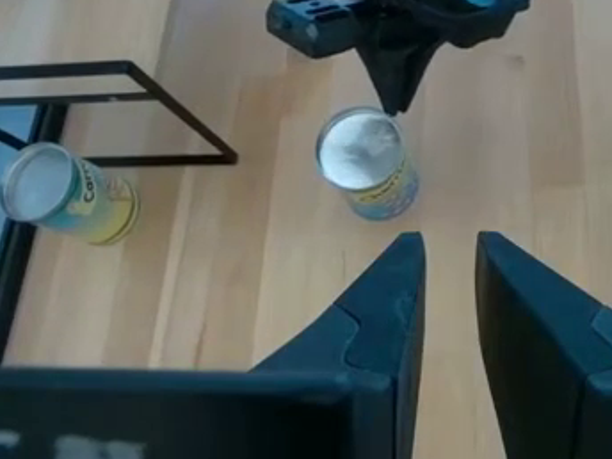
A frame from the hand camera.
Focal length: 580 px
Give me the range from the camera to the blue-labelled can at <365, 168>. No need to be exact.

Estimated at 42 cm.

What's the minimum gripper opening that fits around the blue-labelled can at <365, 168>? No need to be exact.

Best guess: 6 cm.

